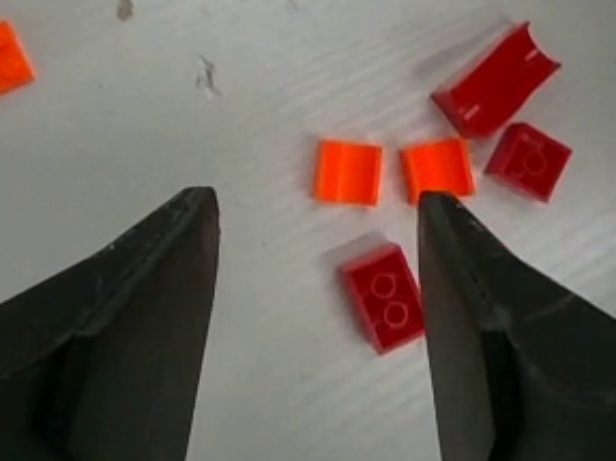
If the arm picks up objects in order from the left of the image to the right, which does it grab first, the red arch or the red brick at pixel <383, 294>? the red brick
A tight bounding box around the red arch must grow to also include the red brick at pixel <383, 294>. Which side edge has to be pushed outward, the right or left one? left
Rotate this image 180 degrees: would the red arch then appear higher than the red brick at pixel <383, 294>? no
